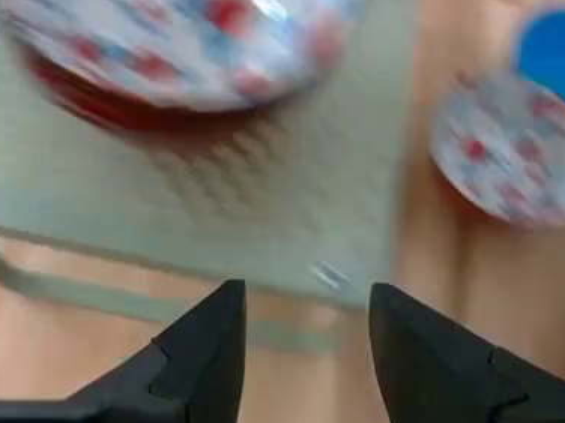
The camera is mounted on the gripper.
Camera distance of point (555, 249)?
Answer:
Relative to the camera, point (555, 249) sits at a depth of 376 millimeters.
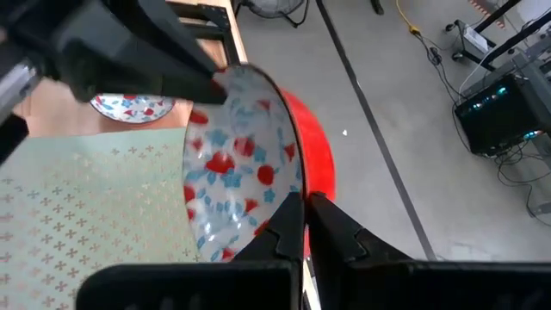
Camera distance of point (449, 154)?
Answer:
Relative to the camera, point (449, 154) sits at a depth of 2096 millimeters.
